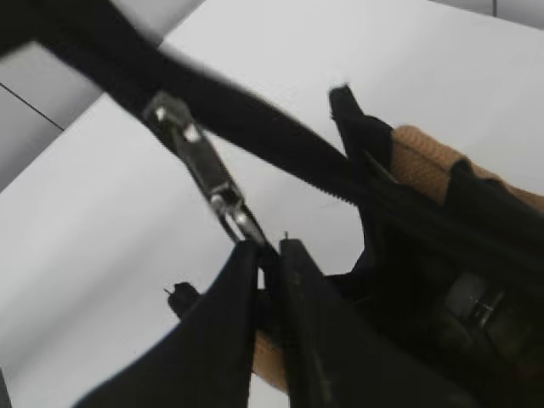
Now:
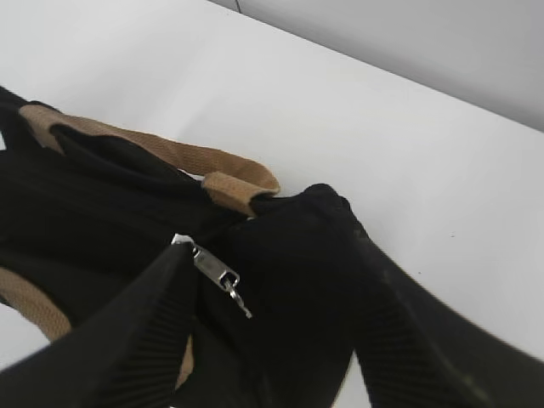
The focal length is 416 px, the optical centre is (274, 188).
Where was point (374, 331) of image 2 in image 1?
on the gripper
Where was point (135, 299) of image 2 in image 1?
on the gripper
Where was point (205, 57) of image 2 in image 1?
[422, 70]
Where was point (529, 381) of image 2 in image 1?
on the gripper
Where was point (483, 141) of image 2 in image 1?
out of view
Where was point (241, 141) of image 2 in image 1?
hidden
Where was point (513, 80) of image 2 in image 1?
out of view
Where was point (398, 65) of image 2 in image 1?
out of view
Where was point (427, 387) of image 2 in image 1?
on the gripper
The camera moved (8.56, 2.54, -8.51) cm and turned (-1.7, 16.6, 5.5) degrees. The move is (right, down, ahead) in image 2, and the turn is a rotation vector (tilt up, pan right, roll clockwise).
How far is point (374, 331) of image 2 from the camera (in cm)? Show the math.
In image 1: it moves with the camera, so can't triangulate
Depth by eye: about 9.4 cm
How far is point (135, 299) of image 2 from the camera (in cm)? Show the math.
In image 1: it moves with the camera, so can't triangulate
Depth by eye: about 8.6 cm
